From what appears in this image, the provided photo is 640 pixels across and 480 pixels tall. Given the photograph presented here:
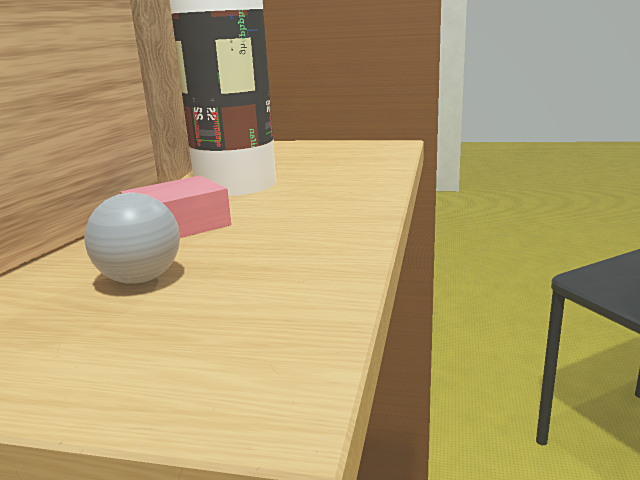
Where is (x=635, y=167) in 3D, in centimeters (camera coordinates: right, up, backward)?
(211.3, 48.6, -383.3)

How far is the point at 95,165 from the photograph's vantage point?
417mm

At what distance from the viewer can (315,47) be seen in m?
0.909

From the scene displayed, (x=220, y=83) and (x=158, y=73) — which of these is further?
(x=158, y=73)

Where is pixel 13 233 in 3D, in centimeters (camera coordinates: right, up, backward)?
(-19.4, 0.4, -36.2)

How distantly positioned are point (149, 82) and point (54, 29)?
0.119 meters

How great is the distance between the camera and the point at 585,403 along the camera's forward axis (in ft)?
5.260

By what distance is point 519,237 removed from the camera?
277.4cm

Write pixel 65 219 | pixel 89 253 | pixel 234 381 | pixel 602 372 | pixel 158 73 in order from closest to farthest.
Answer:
pixel 234 381, pixel 89 253, pixel 65 219, pixel 158 73, pixel 602 372

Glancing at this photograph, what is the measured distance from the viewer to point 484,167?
4.017 metres

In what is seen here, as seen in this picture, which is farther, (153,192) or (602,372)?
(602,372)

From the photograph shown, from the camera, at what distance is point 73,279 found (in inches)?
13.75

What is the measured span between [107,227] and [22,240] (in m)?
0.096

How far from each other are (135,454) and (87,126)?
0.274m

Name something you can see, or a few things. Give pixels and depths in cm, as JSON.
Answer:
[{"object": "ball", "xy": [132, 238], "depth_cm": 31.0}]

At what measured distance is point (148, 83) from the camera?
487mm

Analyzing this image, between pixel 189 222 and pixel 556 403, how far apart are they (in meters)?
1.497

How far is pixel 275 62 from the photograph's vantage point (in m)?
0.932
